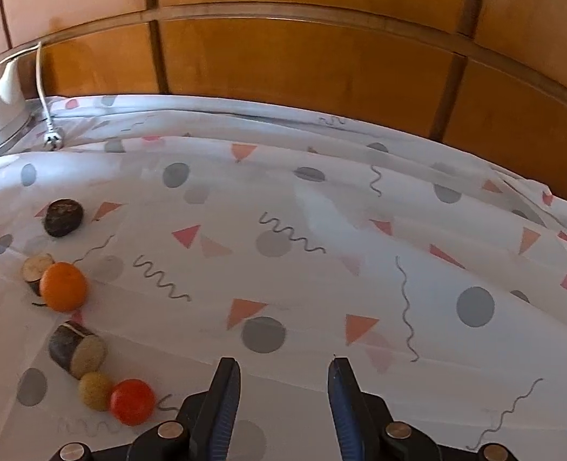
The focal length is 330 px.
Operator: depth from camera for the spot at [360, 127]
[cm] No need to be exact.
Robot: 39 centimetres
Operator: Depth check: which is nearer the camera, the loose fruit at [62, 286] or the tablecloth at [399, 235]?
Robot: The loose fruit
Operator: Could you estimate how far the spot at [143, 275] is from the camera (cm)? No need to be exact.
Robot: 25 centimetres
Operator: the depth at the spot at [310, 5] (cm)? No need to be exact.
Robot: 32 centimetres
Operator: Taking depth into account, what's the distance between the spot at [204, 434] and the loose fruit at [62, 286] (cm)? No need to be exact.
Robot: 21 centimetres
Operator: Can you tell how far the spot at [107, 168] is from the camera (cm)? No need to be exact.
Robot: 34 centimetres
